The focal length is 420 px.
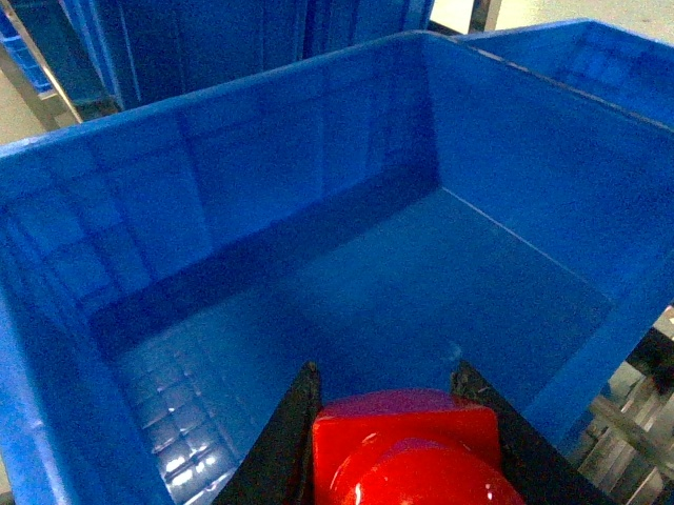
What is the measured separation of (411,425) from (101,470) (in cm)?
17.3

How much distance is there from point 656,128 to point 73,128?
16.57 inches

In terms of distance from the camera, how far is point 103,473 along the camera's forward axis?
182mm

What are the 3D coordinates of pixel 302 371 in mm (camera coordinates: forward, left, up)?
(88, 8, -23)

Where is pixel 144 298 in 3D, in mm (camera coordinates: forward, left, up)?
(384, 179, -32)

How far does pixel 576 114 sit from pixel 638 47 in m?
0.435

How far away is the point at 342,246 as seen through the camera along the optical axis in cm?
44.2

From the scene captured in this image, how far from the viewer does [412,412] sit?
0.244ft

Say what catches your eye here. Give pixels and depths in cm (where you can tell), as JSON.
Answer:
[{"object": "red block", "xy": [405, 447], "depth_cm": 6.7}, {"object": "large royal-blue crate", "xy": [264, 179]}]

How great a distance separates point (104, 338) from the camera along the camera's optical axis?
0.356 meters

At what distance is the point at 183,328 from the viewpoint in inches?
14.42

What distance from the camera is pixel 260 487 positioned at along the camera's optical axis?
63mm

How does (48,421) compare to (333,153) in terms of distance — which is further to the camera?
(333,153)

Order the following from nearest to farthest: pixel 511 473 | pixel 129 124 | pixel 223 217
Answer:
1. pixel 511 473
2. pixel 129 124
3. pixel 223 217

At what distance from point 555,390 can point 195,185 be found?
315 mm

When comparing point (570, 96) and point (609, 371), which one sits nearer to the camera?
point (609, 371)

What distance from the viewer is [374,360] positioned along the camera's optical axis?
1.173 feet

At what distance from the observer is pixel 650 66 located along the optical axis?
0.630 meters
